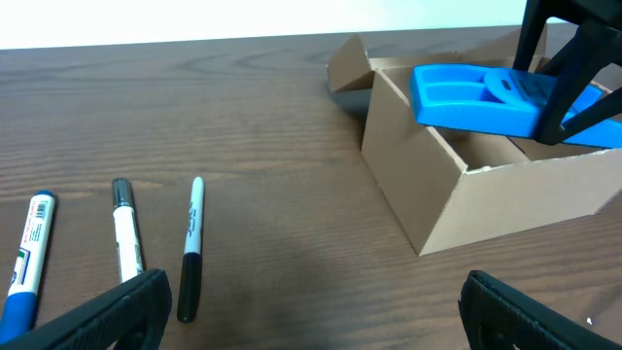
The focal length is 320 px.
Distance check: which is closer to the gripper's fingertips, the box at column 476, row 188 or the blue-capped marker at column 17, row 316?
box
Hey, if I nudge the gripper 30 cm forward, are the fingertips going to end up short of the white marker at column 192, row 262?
no
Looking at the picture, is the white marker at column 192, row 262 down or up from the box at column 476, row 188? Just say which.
down
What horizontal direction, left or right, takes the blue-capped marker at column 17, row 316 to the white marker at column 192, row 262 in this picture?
right
